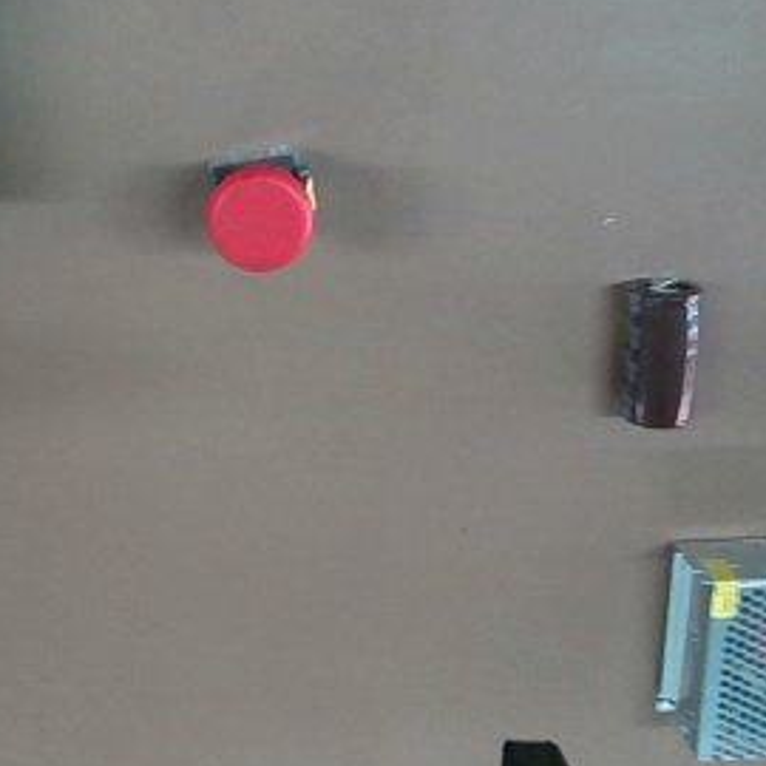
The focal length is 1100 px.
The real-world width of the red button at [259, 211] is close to 4 centimetres.
